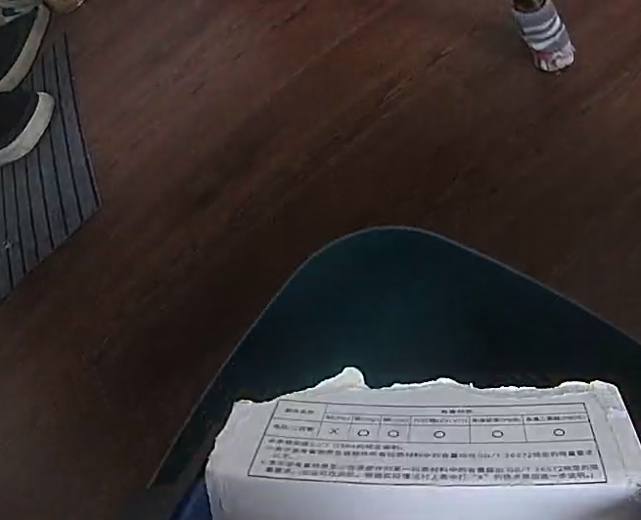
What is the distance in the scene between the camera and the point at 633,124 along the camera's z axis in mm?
528

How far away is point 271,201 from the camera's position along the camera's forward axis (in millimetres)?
681

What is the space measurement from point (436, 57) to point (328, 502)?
0.655 metres

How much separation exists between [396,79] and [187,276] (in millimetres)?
334

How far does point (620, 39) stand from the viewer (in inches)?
22.60

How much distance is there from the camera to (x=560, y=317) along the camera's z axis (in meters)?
0.222

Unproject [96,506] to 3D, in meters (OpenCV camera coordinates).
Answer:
(-0.269, 0.279, 0.621)

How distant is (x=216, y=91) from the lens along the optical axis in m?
0.811

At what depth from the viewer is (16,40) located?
1.135 metres

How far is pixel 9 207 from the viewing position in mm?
936

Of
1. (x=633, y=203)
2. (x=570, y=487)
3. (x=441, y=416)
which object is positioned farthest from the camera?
(x=633, y=203)

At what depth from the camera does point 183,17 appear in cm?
94.3

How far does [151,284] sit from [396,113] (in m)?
0.352

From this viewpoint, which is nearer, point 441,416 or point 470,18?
point 441,416

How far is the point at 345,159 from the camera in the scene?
661 mm

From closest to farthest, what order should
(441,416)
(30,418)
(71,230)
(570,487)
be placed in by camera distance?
(570,487) < (441,416) < (30,418) < (71,230)

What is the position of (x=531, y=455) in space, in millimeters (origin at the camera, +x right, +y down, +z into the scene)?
(35, 33, 92)

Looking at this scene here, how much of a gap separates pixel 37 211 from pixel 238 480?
0.912 meters

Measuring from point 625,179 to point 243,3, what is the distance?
0.647 m

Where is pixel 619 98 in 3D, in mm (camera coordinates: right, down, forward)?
(303, -170, 548)

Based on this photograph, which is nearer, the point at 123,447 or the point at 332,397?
the point at 332,397

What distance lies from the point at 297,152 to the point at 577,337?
51.6cm

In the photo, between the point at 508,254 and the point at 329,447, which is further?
the point at 508,254
